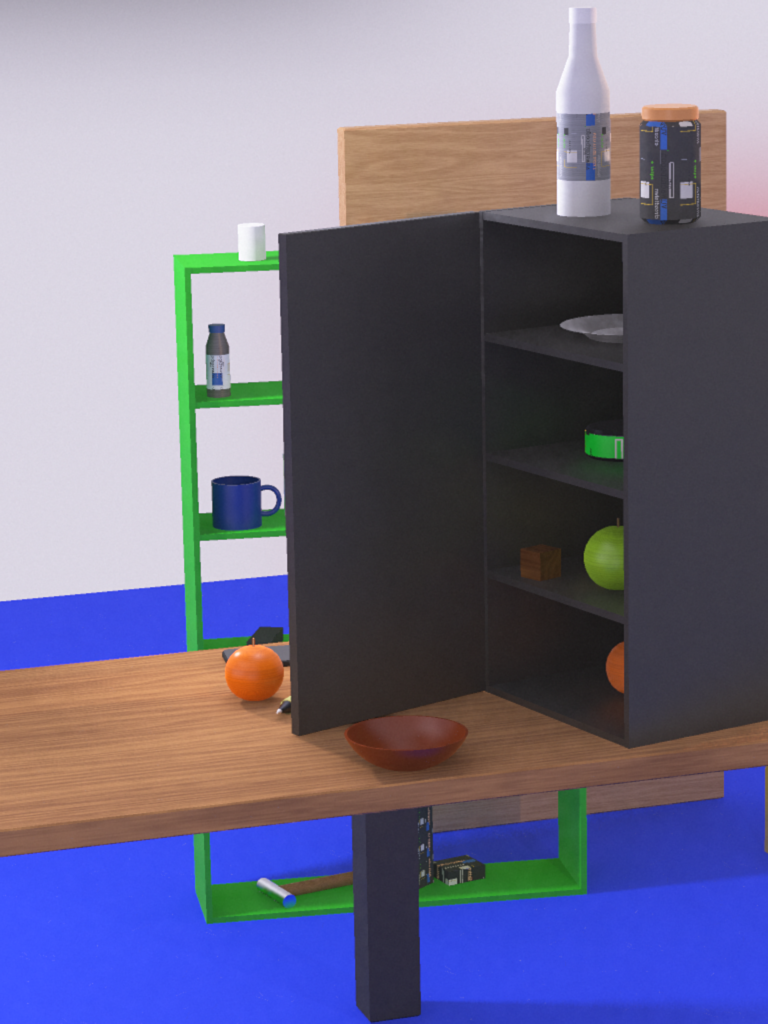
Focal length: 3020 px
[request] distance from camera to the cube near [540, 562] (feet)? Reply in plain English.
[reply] Approximately 11.5 ft.
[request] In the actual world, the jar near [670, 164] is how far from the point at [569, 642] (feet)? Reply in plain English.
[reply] My estimate is 2.1 ft.
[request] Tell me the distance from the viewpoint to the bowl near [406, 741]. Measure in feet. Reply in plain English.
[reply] 11.0 ft or so.
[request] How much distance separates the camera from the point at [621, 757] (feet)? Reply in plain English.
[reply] Approximately 10.9 ft.
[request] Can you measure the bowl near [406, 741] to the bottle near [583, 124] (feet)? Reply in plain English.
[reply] ~2.3 ft
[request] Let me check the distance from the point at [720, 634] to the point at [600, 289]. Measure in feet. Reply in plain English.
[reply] Around 1.5 ft, point to point.
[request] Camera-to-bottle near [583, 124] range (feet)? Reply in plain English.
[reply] The bottle near [583, 124] sits about 11.1 ft away.
